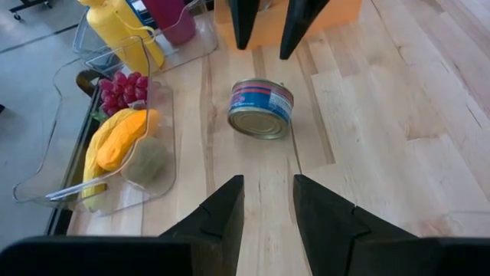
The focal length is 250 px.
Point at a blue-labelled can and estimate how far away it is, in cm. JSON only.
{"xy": [260, 109], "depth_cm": 28.8}
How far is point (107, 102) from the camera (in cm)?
42.9
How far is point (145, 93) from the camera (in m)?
0.435
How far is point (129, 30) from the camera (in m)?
0.417
